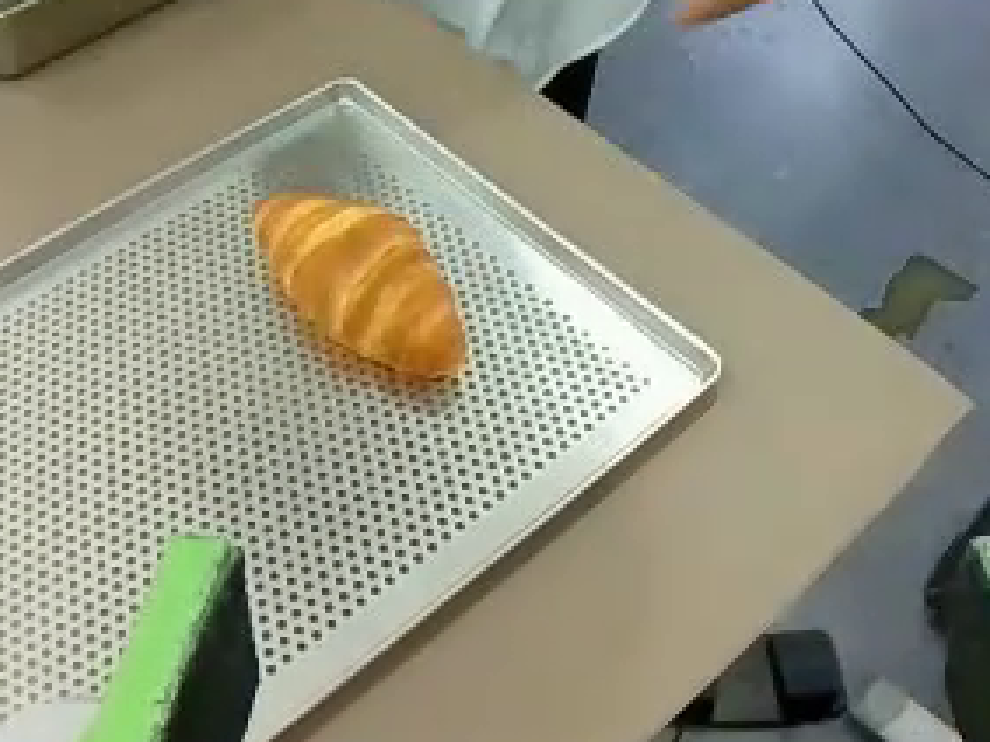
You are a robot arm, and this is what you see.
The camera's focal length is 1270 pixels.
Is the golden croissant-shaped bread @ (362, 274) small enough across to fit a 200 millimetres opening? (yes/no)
yes
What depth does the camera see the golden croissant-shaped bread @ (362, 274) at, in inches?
23.5 inches
